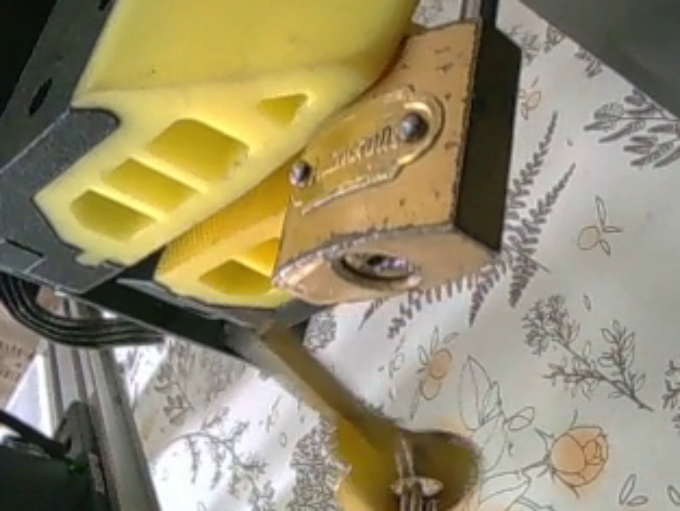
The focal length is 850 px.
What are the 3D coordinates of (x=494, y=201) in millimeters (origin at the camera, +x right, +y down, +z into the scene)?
(15, -5, 83)

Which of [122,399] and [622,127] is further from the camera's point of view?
[122,399]

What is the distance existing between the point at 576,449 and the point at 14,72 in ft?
0.518

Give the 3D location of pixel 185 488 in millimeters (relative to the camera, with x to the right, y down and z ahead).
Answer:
(-72, 109, 406)

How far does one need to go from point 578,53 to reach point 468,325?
0.336ft

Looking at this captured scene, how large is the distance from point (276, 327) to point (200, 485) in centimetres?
26.5

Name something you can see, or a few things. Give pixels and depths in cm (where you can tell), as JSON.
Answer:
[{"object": "brass padlock", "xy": [400, 177], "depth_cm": 8.5}, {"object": "keyhole", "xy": [381, 264], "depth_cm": 9.2}, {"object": "key", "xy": [357, 422]}]

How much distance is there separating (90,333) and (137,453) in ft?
0.979

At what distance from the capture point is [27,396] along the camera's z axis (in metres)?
0.745

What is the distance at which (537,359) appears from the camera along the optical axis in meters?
0.243

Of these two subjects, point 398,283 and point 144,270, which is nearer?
point 398,283

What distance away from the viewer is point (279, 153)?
107 mm

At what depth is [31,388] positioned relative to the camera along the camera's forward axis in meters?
0.741

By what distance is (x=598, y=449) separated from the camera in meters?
0.210

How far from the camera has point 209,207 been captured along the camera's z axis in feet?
0.393

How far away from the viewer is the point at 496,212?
0.083 meters

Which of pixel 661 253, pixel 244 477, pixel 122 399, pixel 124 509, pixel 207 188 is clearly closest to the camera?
pixel 207 188

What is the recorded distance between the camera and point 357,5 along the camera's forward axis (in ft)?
0.315
